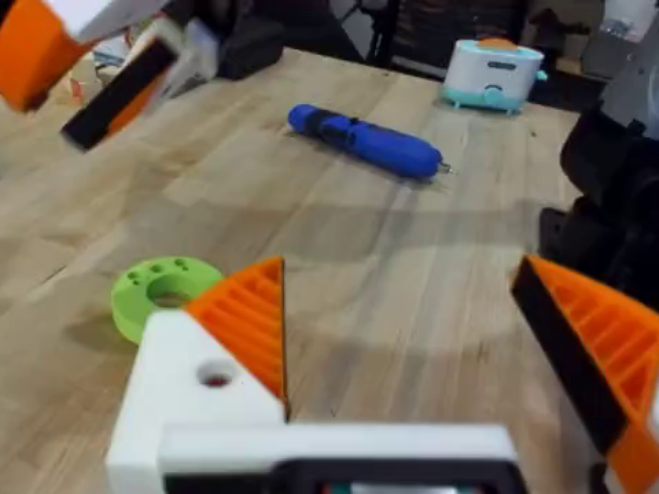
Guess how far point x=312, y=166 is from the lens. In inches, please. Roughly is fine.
It's about 24 inches away.
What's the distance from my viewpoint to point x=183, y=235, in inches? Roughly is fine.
Somewhere near 18 inches.
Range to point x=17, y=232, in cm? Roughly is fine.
Point x=17, y=232 sits about 42 centimetres away.
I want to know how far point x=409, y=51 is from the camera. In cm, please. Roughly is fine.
It's 184 centimetres away.
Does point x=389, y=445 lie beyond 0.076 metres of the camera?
Yes
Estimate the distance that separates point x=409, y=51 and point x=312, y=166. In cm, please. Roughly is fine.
~142 centimetres
